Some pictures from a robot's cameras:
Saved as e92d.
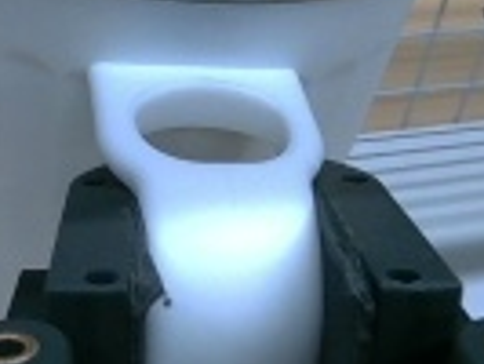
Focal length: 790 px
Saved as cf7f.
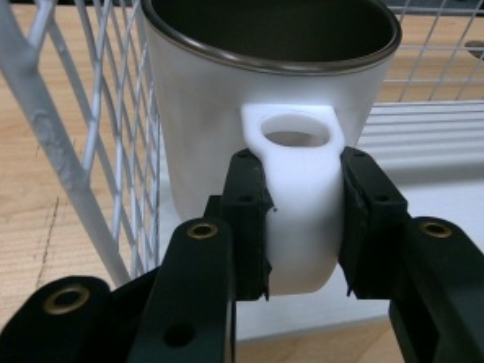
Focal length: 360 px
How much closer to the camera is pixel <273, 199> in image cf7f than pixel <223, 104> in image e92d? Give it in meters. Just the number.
0.025
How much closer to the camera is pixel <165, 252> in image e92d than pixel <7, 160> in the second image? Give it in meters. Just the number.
0.137
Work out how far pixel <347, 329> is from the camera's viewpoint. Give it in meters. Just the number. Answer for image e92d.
0.084
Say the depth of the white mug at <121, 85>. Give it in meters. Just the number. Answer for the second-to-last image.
0.108
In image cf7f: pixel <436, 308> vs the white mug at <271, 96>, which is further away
white mug at <271, 96>
